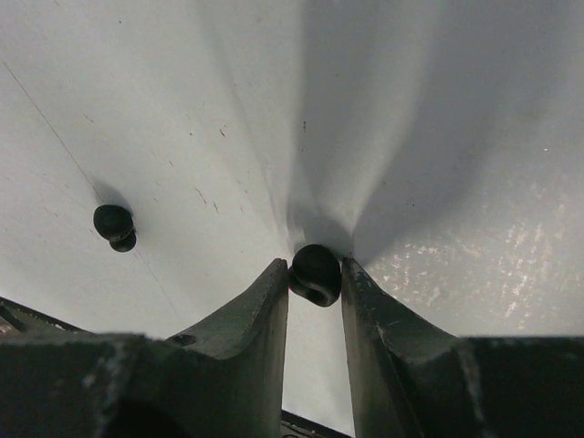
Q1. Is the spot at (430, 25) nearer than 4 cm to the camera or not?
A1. no

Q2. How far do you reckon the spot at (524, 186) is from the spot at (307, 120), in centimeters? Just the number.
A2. 5.9

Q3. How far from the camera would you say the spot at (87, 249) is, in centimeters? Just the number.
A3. 25.1

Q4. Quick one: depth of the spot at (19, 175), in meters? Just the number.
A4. 0.217

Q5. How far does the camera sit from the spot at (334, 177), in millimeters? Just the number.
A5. 120

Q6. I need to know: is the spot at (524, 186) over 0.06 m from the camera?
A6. yes

